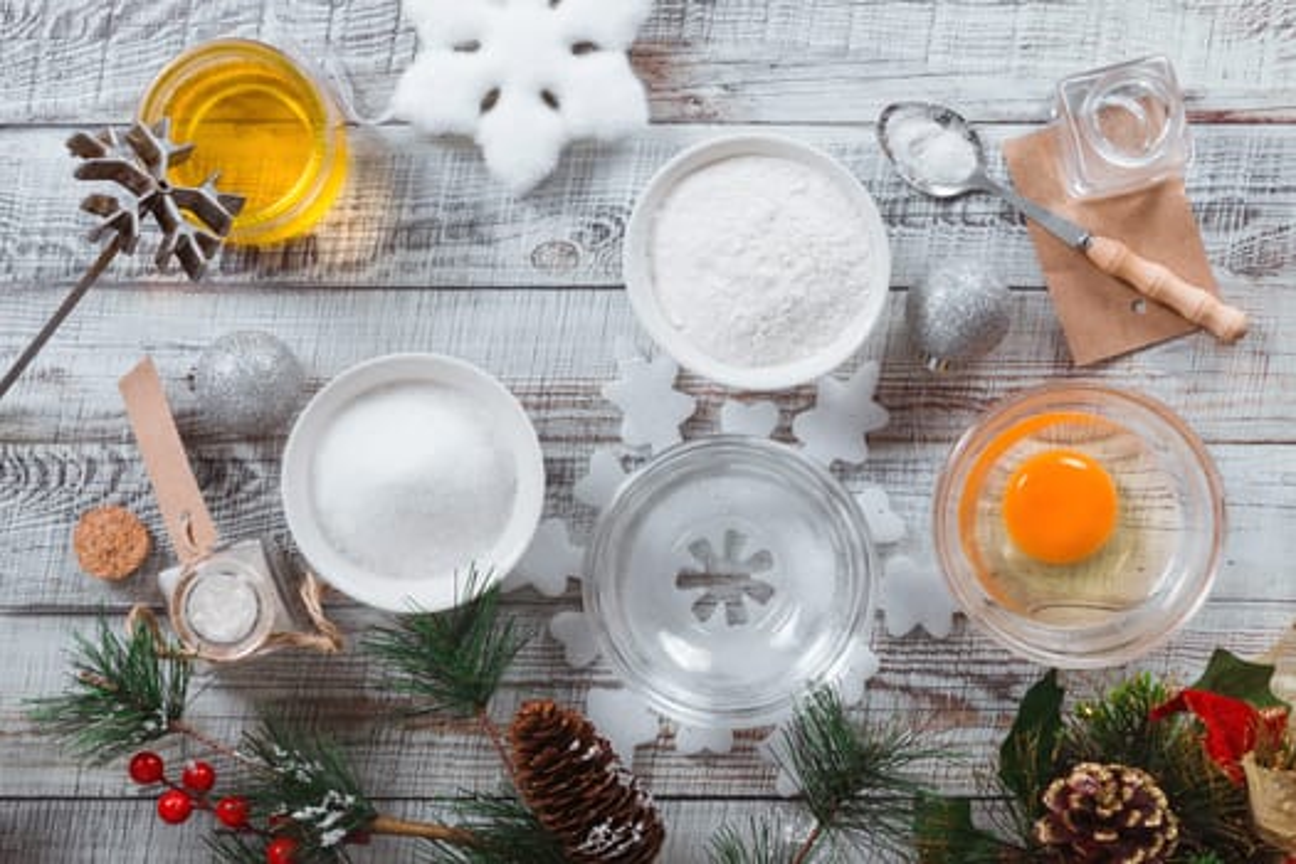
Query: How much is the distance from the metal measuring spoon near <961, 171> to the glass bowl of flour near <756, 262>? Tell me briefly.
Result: Looks like 8.6 centimetres.
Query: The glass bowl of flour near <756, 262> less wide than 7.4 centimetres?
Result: no
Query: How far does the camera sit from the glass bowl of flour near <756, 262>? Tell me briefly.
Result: Approximately 81.4 centimetres.
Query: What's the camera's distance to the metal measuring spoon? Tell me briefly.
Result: About 84.0 centimetres from the camera.
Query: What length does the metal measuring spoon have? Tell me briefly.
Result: I'd guess 15.1 centimetres.
